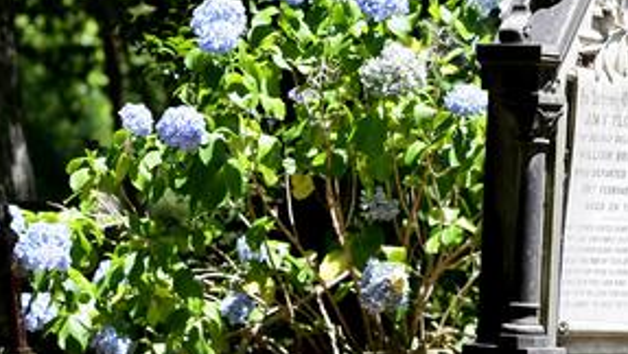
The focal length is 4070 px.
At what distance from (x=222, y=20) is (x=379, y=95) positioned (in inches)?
33.8

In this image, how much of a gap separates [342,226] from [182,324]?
123 centimetres

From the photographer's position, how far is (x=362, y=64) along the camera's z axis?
19872mm

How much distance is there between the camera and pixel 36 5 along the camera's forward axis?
42.5 metres

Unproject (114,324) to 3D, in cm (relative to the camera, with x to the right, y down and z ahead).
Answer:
(-96, 71, 1963)

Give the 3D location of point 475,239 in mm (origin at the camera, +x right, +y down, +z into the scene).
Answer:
(793, 305, 19930)

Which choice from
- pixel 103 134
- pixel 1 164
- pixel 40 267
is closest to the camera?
pixel 40 267

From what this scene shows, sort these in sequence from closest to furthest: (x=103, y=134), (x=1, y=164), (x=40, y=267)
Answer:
1. (x=40, y=267)
2. (x=1, y=164)
3. (x=103, y=134)

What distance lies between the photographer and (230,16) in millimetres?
19846

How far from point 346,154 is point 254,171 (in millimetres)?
464

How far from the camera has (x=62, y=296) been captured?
64.0 ft

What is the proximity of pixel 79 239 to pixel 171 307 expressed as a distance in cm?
56

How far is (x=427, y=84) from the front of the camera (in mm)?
19984

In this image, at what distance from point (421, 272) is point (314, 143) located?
3.54 feet

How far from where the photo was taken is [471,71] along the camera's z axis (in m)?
20.6

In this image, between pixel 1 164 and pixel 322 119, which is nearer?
pixel 322 119

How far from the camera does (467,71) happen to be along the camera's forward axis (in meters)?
20.7

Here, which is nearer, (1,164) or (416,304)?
(416,304)

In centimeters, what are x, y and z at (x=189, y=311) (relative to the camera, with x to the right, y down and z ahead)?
(-60, 65, 1960)

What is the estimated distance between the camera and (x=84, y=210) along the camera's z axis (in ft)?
65.8

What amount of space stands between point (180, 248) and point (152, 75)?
162 inches

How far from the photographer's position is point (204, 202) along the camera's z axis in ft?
64.0
